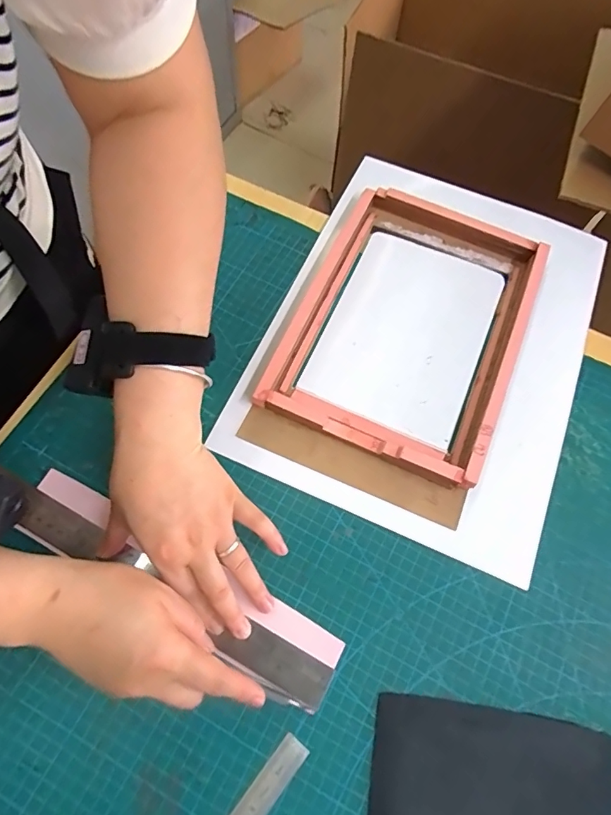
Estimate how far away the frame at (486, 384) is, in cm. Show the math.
Endpoints: (446, 208), (358, 448)
Actual size ≈ 24.7 cm
Size in pixels = √((446 − 358)² + (448 − 208)²) = 256 px
Focal length ≈ 480 px
Distance from the camera = focal length × actual size ÷ size in pixels = 480 × 24.7 ÷ 256 = 46.3 cm
